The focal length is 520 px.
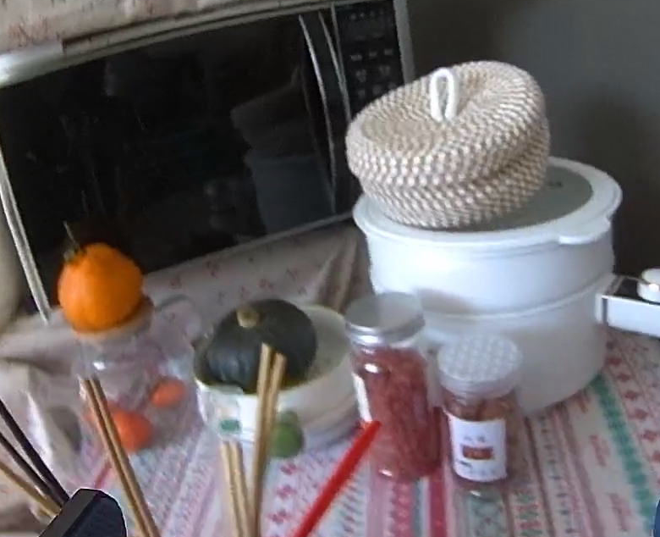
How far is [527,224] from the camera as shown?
1.542 ft

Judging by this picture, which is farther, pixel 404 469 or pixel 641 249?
pixel 641 249

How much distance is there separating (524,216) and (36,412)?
1.798ft

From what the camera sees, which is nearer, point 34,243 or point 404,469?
point 404,469

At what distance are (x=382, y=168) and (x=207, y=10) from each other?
288 mm

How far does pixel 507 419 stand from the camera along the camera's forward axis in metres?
0.419

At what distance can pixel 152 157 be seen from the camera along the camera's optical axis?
622 millimetres

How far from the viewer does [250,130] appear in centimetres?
65.6

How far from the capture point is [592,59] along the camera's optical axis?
0.641 meters

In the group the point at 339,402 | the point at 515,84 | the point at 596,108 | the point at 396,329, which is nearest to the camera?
the point at 396,329

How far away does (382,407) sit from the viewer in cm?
45.7

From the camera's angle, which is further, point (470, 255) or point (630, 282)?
point (630, 282)

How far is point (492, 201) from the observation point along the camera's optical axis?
0.456 m

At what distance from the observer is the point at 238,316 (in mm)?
557

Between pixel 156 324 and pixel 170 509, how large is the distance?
0.180 m

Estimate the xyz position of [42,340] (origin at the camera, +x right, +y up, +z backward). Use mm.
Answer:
(-331, -78, -655)

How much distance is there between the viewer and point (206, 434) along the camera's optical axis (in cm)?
58.6

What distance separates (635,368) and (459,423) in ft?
0.810

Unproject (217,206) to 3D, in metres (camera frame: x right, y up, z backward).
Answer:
(-0.123, 0.068, -0.670)

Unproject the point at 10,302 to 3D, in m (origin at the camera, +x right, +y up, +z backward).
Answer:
(-0.398, -0.038, -0.698)

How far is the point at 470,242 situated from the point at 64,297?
1.177 feet

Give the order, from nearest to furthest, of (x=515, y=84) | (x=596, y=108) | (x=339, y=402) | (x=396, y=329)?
(x=396, y=329) < (x=515, y=84) < (x=339, y=402) < (x=596, y=108)

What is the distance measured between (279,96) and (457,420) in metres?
0.401
